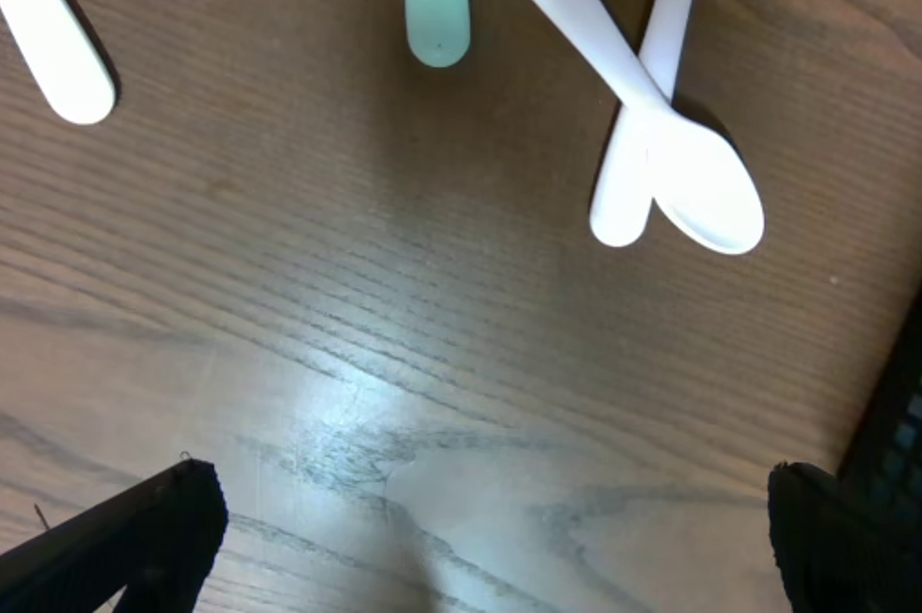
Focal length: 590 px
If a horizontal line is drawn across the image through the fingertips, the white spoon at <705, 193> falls above it.
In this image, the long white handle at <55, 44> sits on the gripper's left.
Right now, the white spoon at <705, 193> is 161 millimeters from the gripper tips.
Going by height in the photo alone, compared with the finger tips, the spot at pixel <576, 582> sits lower.
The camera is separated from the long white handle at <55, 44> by 200 millimeters.
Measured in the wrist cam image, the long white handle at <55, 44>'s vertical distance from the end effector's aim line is 59 millimeters up.
